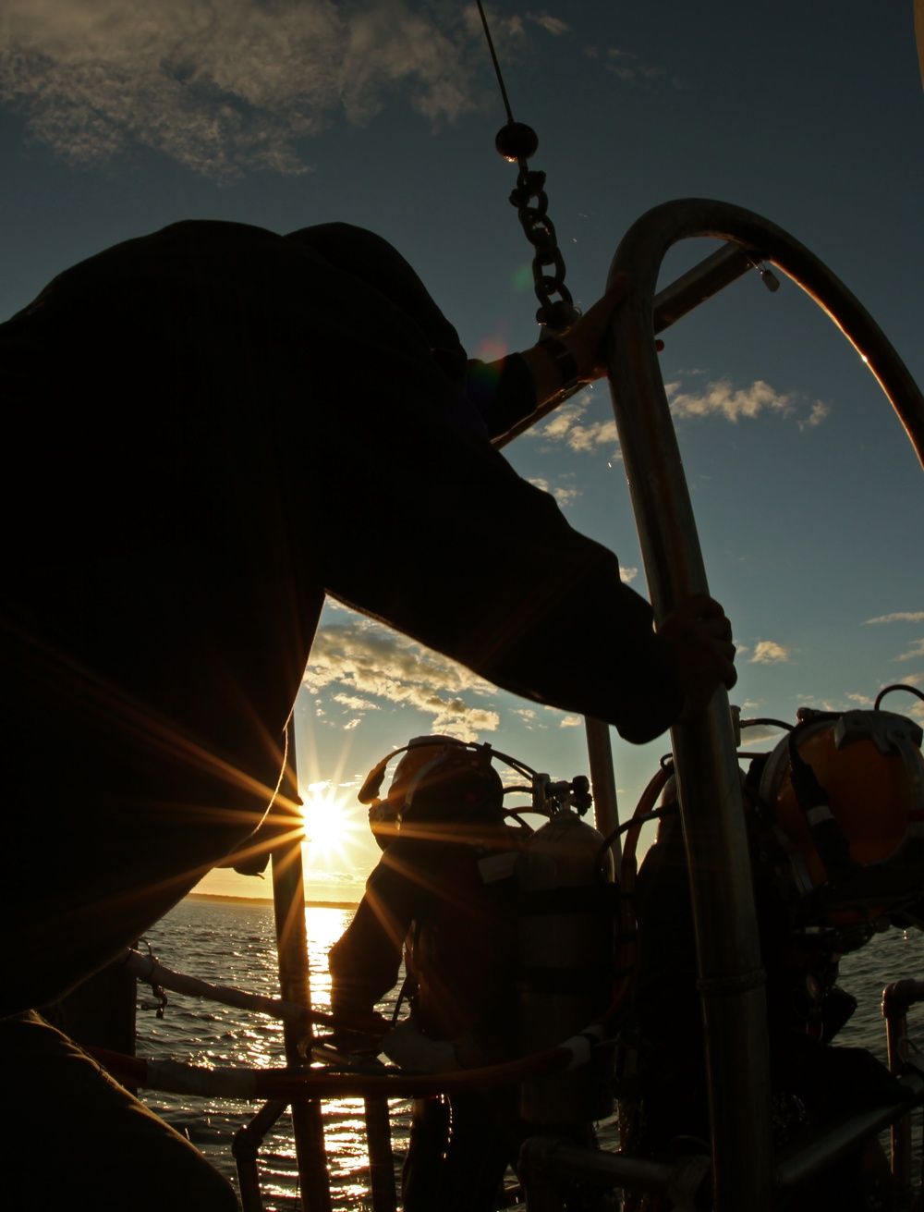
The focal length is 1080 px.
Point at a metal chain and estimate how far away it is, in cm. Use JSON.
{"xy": [544, 252], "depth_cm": 242.7}
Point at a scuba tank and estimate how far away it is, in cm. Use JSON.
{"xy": [565, 960], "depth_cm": 222.0}
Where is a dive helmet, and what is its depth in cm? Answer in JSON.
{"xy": [433, 787], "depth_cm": 283.3}
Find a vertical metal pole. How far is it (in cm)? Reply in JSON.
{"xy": [603, 783], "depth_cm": 287.1}
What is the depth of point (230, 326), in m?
1.342
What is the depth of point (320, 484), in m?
1.341
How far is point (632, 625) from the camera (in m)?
1.402
